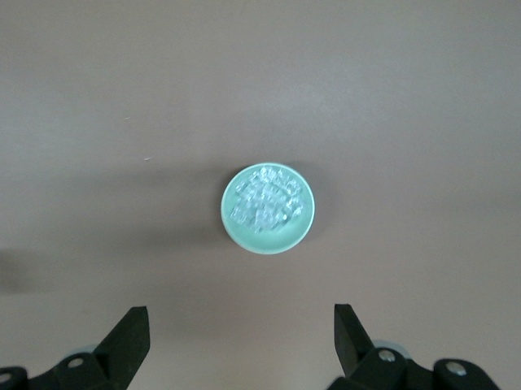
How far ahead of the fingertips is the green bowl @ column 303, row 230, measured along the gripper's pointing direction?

29.9 cm

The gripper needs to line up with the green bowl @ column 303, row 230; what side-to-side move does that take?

Right 7.4 cm

